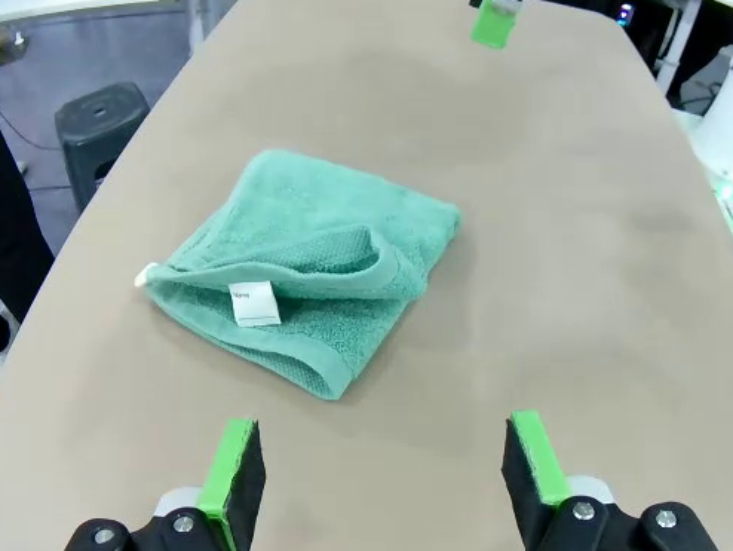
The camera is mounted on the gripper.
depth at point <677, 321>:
373 mm
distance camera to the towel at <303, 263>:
372 mm
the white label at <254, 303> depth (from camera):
347 mm
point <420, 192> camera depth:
450 mm
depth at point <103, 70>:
2324 mm
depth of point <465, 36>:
659 mm
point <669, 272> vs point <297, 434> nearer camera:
point <297, 434>
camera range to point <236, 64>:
586 mm
